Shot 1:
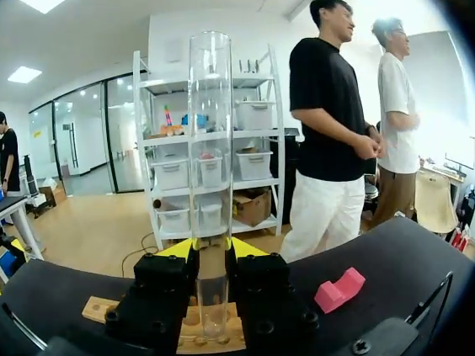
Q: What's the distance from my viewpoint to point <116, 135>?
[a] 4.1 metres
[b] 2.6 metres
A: b
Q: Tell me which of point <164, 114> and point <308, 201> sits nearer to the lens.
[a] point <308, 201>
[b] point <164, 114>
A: a
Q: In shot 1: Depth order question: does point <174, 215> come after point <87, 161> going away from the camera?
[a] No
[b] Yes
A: a
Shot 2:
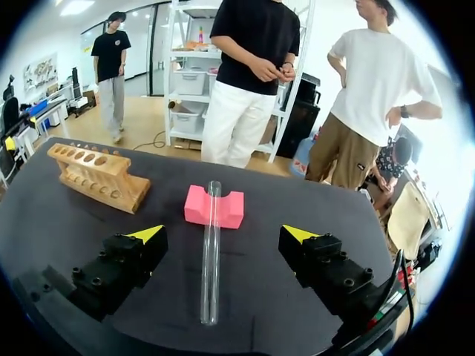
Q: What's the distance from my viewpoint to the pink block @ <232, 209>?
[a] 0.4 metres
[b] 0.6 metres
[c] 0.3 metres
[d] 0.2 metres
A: d
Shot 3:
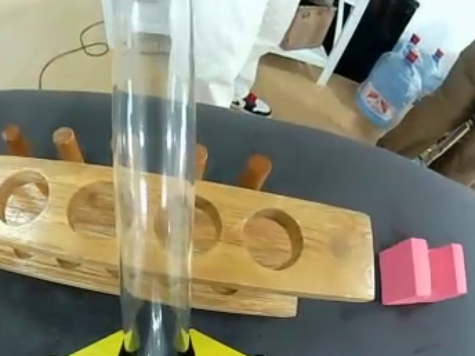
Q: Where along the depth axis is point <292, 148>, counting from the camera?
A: 0.2 metres
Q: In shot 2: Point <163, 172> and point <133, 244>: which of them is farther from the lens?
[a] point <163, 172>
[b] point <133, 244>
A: a
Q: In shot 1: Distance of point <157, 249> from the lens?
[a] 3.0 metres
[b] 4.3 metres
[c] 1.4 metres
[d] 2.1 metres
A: c
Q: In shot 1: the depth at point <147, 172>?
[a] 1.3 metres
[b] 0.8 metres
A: a
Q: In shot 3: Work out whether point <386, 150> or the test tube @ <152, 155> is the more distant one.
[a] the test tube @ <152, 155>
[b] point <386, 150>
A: b
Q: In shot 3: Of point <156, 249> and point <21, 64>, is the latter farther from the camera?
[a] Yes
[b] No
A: a
